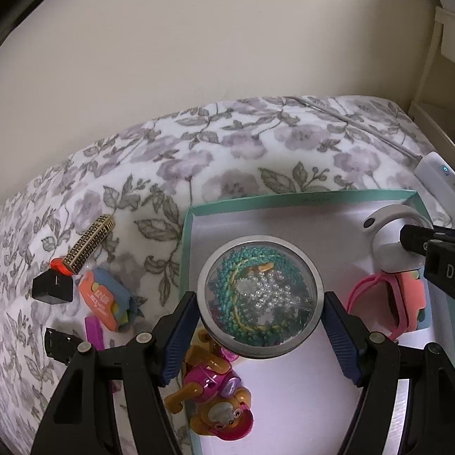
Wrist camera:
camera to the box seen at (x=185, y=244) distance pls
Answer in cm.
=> 17.0
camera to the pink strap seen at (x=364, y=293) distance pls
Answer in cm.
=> 15.3
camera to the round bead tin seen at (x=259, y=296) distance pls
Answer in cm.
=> 11.1
